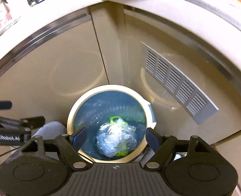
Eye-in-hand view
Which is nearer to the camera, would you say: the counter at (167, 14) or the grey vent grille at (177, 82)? The counter sits closer.
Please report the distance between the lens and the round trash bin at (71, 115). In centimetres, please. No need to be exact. It's 42 centimetres away.
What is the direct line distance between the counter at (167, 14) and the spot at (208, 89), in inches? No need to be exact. Close to 5 inches.
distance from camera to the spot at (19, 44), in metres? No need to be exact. Looks like 0.19 metres.
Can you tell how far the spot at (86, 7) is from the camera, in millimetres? About 226 millimetres from the camera.
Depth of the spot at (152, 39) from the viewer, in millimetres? Close to 237 millimetres.
